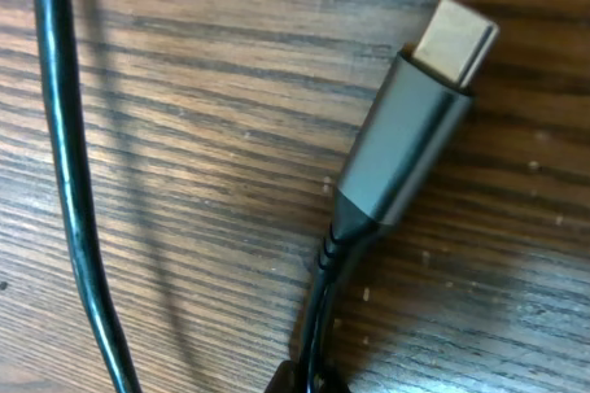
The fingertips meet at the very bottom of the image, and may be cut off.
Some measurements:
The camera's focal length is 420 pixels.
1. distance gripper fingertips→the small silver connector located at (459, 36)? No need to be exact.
It measures 8 cm.
